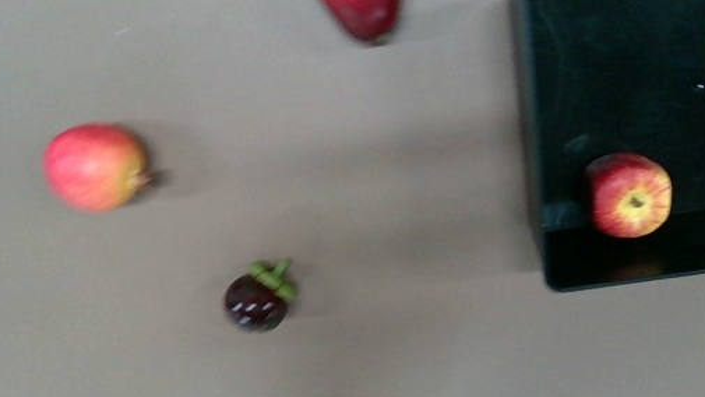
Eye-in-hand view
**Question:** What camera-frame translation would place the apple near column 631, row 190 exactly where the dark red fruit near column 260, row 295 is (left/right, up/down, forward/back)? In cm, please.
**Answer:** 30.9 left / 9.2 down / 7.5 forward

**Question:** With an aperture of 11 cm, is the gripper too narrow for the apple near column 631, row 190?
**Answer:** No.

**Question:** Is the width of the dark red fruit near column 260, row 295 greater than 11 cm?
**Answer:** No.

